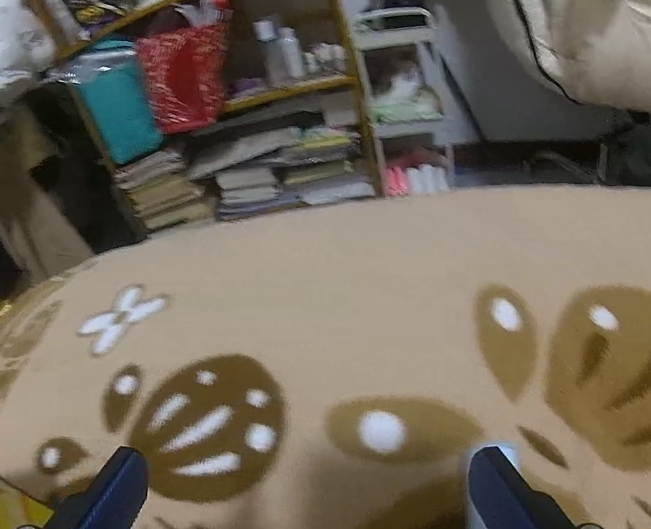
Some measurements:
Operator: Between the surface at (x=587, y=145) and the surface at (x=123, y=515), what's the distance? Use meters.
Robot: approx. 1.573 m
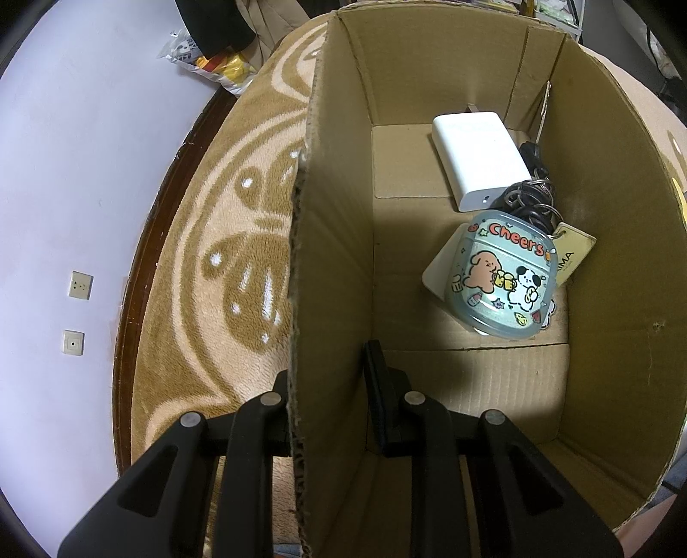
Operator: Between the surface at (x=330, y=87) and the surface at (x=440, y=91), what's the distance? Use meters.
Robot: approx. 0.110 m
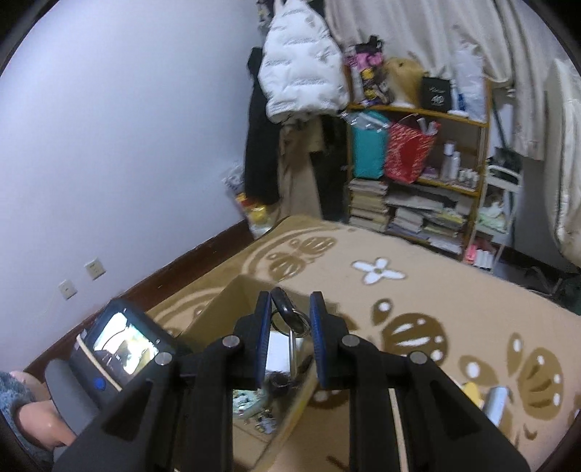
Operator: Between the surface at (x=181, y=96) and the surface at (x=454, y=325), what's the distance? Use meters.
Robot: approx. 1.337 m
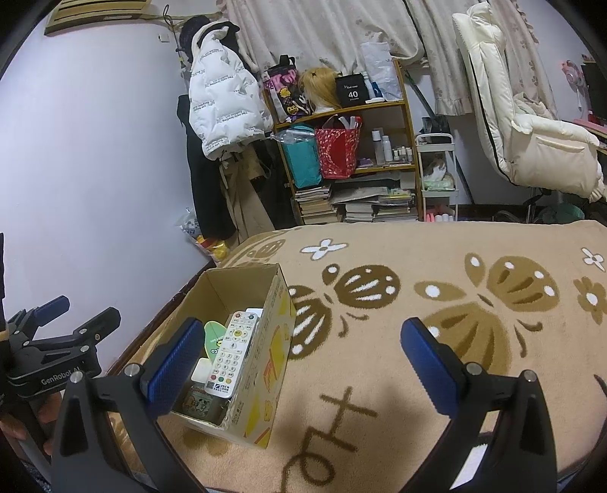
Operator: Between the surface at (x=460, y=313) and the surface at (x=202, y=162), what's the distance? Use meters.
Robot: approx. 1.229 m
